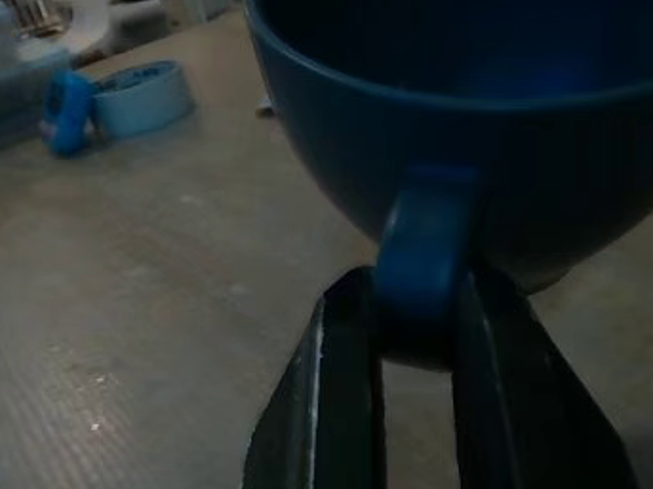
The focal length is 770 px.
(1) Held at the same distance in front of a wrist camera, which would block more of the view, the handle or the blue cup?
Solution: The blue cup.
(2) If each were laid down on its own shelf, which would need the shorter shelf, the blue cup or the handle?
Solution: The handle.
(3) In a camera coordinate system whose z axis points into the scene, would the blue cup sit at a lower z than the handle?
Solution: No.
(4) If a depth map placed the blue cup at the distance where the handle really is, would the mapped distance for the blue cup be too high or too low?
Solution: Too low.
